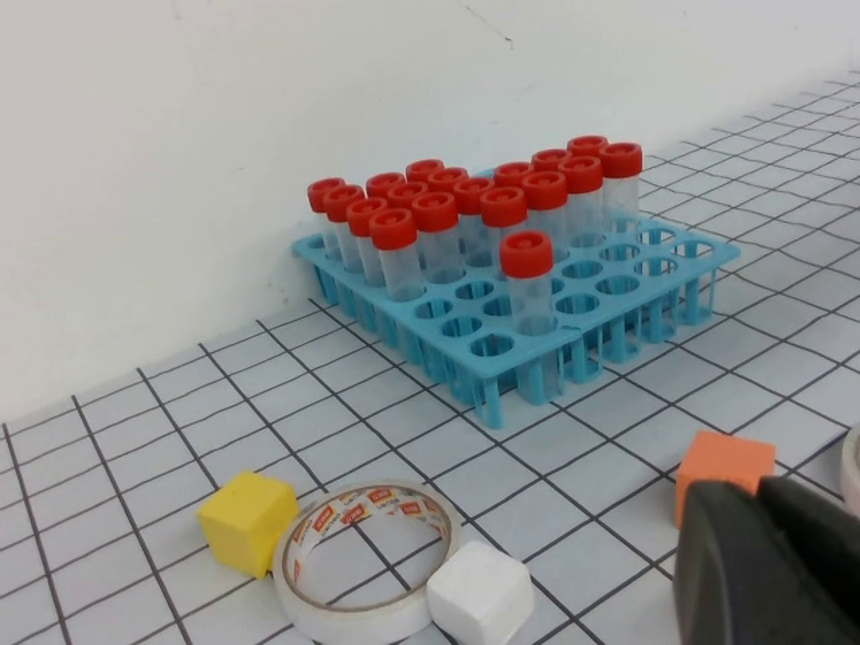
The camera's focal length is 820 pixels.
Prompt: is the yellow cube thinner than 5.9 centimeters across
A: No
B: Yes
Response: B

Prompt: In this picture, how far from the camera is the tape roll at pixel [383, 624]?
A: 60 centimeters
B: 36 centimeters
C: 168 centimeters
D: 100 centimeters
Response: B

Prompt: What's the distance to the yellow cube from the camera position?
A: 40 centimeters
B: 74 centimeters
Response: A

